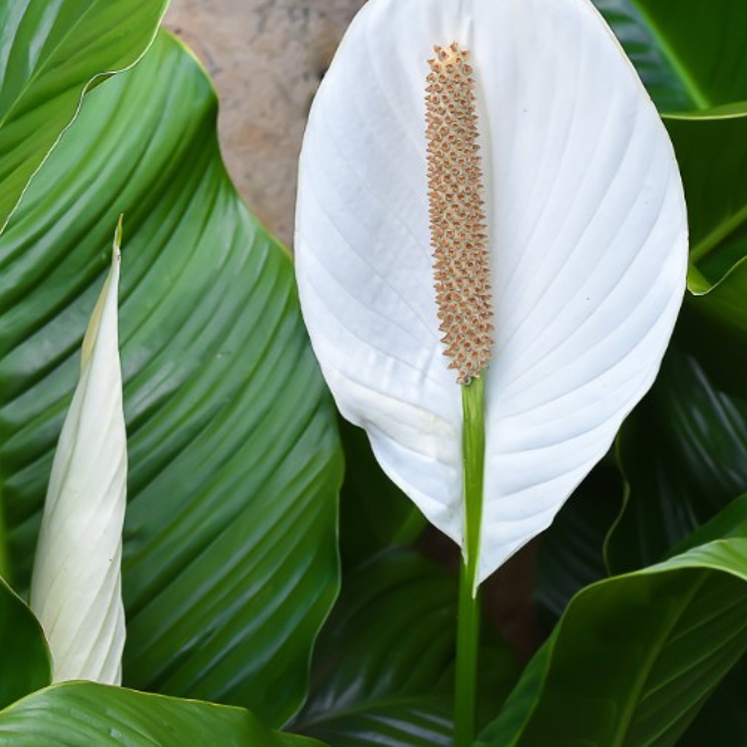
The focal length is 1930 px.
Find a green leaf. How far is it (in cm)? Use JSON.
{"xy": [178, 394], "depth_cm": 52.1}
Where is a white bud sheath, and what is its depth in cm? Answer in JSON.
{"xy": [531, 231], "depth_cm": 41.8}
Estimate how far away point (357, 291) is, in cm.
43.2
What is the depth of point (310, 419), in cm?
52.5
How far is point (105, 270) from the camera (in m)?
0.517
